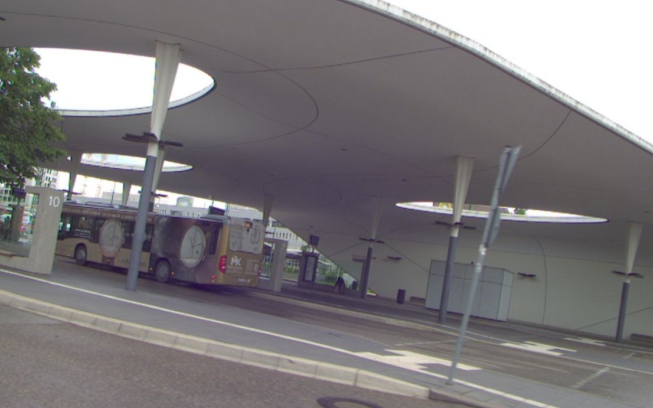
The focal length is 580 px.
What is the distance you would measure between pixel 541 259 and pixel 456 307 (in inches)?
520

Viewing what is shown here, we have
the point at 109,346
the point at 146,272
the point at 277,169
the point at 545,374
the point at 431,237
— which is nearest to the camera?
the point at 109,346

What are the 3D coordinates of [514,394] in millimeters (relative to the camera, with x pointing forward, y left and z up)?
(9094, -2919, -2863)

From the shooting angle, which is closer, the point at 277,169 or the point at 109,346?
the point at 109,346

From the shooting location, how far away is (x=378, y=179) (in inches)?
1271

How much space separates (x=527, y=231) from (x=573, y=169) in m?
20.2

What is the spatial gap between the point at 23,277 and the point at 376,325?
11423 mm

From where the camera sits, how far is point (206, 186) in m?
46.0

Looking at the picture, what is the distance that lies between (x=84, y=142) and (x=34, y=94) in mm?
11577

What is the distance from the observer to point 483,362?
1361 cm

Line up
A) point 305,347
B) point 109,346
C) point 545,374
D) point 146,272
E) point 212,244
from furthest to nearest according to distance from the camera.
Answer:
point 146,272 > point 212,244 > point 545,374 > point 305,347 > point 109,346

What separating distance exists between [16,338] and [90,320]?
5.65ft

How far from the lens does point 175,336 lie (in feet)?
29.0

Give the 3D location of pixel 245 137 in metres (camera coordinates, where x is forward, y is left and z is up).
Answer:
(27.14, 3.80, 2.96)

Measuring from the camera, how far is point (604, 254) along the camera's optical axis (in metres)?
42.8

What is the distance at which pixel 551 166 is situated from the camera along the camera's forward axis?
24.0 meters

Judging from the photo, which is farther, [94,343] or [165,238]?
[165,238]

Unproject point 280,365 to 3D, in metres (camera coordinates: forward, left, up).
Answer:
(8.15, 0.66, -2.22)

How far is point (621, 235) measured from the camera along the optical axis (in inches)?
1521

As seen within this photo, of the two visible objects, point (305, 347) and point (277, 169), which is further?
point (277, 169)

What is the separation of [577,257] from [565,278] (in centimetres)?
170

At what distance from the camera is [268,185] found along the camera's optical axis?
40297mm

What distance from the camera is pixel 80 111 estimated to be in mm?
31873
